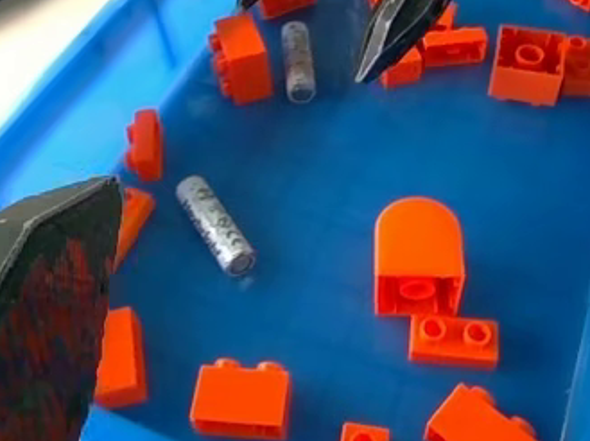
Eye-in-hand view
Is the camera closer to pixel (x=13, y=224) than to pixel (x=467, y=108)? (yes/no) Yes.
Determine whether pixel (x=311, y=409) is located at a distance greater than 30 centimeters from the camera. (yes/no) No.
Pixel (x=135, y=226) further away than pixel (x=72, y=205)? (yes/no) Yes.
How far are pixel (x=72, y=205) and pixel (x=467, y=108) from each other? Roughly 25.1 centimeters.
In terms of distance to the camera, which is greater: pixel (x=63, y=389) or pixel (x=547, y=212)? Pixel (x=547, y=212).
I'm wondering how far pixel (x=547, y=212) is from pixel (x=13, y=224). Roughly 23.8 centimeters.
